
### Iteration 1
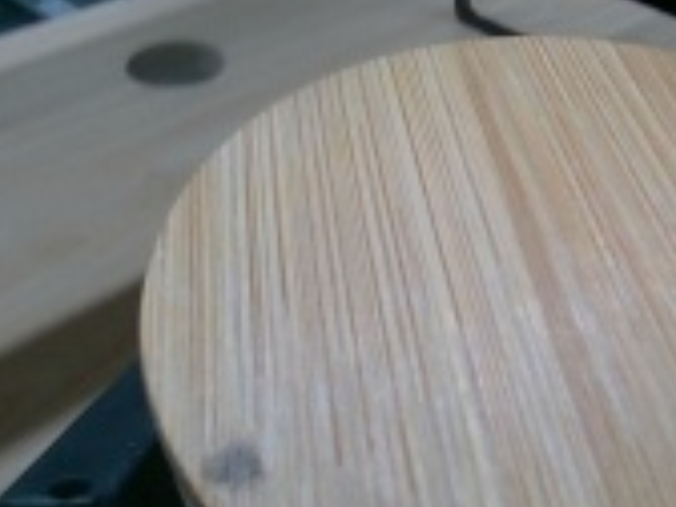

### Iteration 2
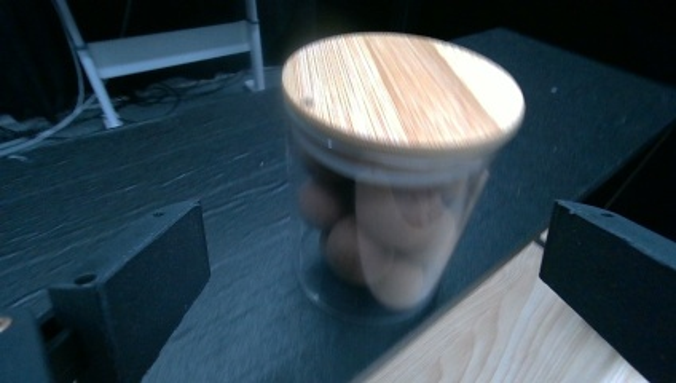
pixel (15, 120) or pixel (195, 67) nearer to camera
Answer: Pixel (15, 120).
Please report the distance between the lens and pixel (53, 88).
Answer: 1.514 metres.
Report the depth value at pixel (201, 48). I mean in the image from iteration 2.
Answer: 1.588 metres.
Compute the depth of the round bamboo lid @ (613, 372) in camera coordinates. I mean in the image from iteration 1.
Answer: 0.067 metres.
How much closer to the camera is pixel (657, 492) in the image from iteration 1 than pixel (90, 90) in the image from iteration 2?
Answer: 1.542 metres.
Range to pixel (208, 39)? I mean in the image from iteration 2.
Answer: 1.610 metres.
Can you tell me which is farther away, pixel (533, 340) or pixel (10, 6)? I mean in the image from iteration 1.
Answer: Pixel (10, 6).
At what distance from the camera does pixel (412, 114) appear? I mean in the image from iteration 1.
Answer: 0.094 metres.
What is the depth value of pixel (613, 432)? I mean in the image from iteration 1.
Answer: 0.062 metres.
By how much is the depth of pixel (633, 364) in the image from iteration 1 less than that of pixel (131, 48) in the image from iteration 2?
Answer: 1.417 metres.
